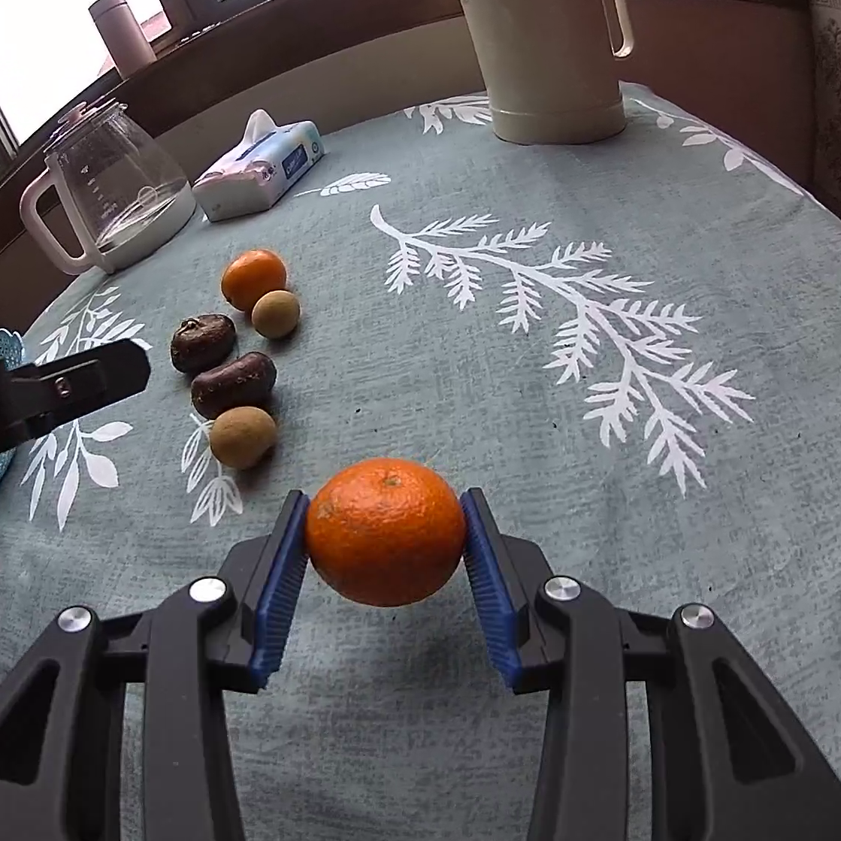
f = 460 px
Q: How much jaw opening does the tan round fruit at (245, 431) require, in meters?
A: 0.029 m.
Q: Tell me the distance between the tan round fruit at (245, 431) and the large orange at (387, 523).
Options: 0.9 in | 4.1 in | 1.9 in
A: 4.1 in
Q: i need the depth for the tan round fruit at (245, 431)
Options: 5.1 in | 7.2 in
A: 7.2 in
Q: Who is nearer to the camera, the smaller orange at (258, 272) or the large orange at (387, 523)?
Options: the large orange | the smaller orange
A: the large orange
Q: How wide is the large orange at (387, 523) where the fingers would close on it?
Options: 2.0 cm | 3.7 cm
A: 3.7 cm
